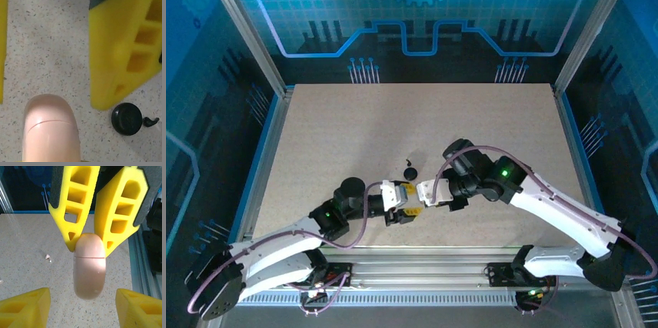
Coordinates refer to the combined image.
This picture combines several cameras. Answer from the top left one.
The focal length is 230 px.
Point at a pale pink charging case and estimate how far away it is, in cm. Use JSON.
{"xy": [48, 141], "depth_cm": 7.7}
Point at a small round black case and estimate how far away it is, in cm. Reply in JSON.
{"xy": [128, 118], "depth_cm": 33.5}
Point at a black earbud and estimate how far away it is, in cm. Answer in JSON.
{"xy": [149, 120], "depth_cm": 35.8}
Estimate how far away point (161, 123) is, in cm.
37.6
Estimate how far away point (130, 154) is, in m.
0.351
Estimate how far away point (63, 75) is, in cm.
32.8
